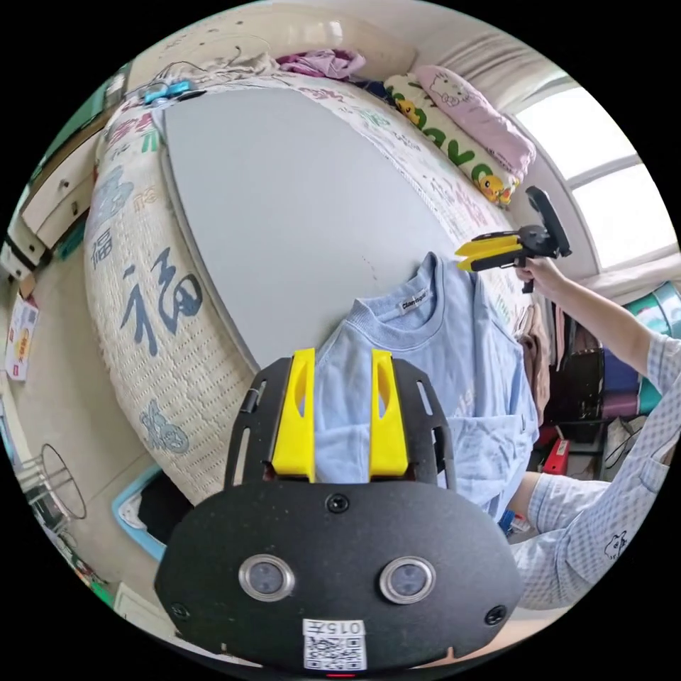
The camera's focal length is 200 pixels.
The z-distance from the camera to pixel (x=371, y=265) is 28.9 cm.
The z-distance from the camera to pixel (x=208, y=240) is 19.8 cm.
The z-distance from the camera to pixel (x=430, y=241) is 37.2 cm.
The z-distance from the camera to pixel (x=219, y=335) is 20.1 cm.
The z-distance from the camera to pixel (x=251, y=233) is 22.2 cm.
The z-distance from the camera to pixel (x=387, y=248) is 31.1 cm.
